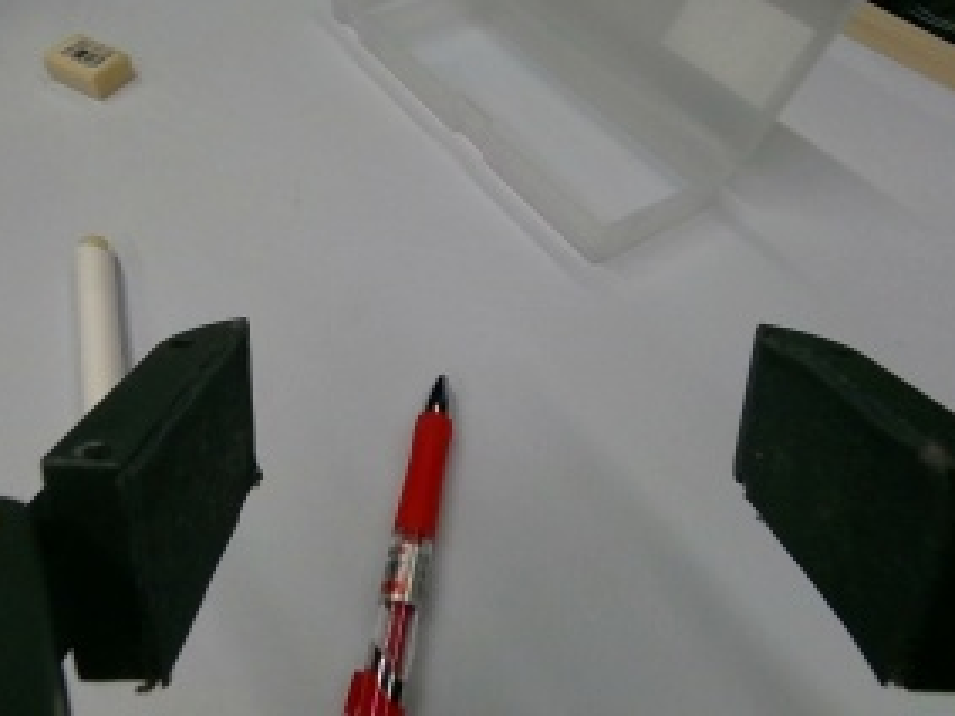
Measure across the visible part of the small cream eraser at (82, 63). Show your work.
Real span ≈ 3.5 cm
Edges: (52, 49), (125, 83)
Apparent span = √((125 − 52)² + (83 − 49)²) = 81 px
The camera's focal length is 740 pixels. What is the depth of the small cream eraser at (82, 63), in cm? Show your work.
Distance from the camera = focal length × real span / apparent span = 740 × 3.5 / 81 = 32.0 cm
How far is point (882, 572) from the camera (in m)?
0.072
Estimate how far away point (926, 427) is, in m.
0.070
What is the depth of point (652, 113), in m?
0.323
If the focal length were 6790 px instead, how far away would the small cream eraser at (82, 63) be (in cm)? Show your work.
Distance from the camera = focal length × real span / apparent span = 6790 × 3.5 / 81 = 293.4 cm
